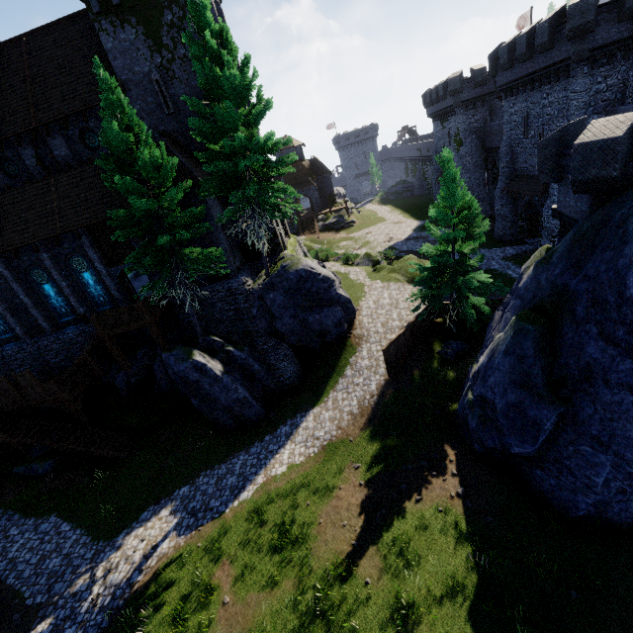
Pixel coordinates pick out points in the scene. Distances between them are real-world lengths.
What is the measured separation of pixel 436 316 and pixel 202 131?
17.7 metres

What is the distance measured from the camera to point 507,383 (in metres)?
12.6

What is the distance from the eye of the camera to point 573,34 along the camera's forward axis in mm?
20406

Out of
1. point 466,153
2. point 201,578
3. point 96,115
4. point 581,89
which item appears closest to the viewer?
point 201,578

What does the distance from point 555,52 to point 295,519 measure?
33955mm

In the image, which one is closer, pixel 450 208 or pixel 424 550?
pixel 424 550

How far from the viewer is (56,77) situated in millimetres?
19391

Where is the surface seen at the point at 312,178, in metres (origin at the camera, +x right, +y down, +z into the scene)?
(-0.80, -24.79, 56.88)

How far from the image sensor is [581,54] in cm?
2078

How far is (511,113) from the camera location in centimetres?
2944

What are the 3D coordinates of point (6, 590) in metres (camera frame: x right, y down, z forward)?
(-14.13, 12.51, 14.42)

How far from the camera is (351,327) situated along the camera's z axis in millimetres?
22812

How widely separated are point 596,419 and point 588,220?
7.00 meters

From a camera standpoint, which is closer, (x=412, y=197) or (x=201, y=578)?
(x=201, y=578)

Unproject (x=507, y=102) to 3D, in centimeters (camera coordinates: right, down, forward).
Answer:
(1789, -2002, 2959)

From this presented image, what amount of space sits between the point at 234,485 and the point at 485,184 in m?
46.0

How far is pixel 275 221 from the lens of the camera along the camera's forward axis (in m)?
22.9

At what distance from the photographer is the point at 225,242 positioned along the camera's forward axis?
2023 centimetres

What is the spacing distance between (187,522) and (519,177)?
3762 cm

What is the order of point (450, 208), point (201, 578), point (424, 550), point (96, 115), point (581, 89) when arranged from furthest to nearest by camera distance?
point (581, 89), point (96, 115), point (450, 208), point (201, 578), point (424, 550)

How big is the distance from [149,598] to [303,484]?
7.39 m

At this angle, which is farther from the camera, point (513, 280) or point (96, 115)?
point (513, 280)

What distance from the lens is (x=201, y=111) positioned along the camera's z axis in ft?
47.5
